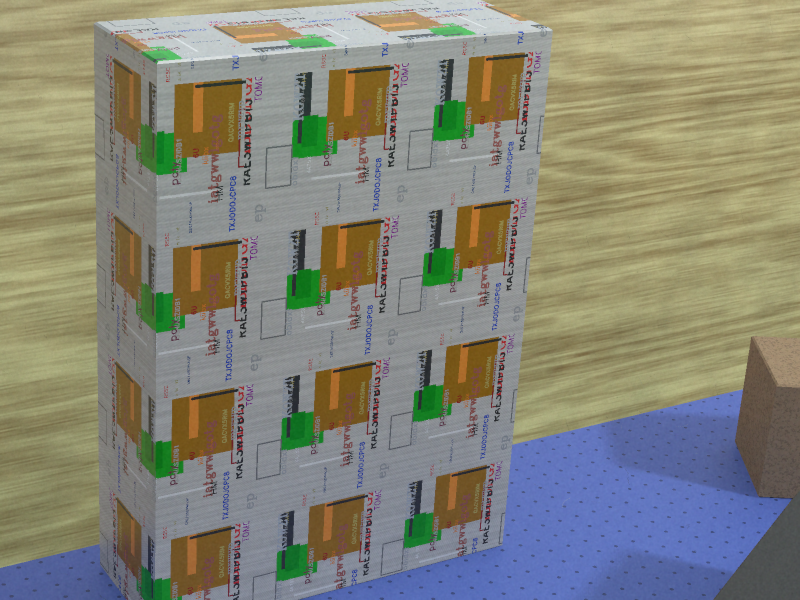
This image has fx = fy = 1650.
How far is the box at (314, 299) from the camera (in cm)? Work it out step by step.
Actual size: about 17.1 cm
Edges: (97, 302), (526, 297)
Size in pixels = sqrt((526 - 97)^2 + (302 - 297)^2) = 429 px
Depth = focal length * actual size / size in pixels = 1650 * 17.1 / 429 = 65.8 cm
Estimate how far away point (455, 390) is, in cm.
66.7
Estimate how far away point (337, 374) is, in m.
0.633
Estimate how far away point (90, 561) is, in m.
0.683
